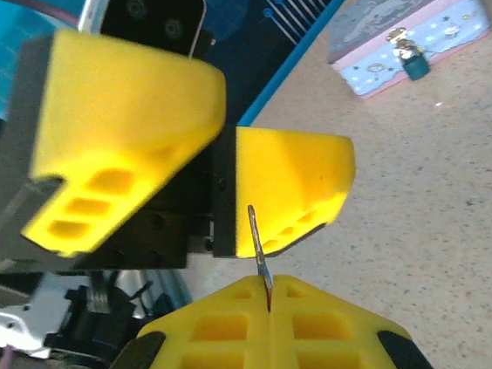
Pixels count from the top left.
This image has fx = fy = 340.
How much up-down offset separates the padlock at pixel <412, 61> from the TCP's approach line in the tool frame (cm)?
up by 0.6
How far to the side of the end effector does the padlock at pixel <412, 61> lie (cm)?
right by 17.3
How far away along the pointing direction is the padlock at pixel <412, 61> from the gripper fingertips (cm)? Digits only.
35.3
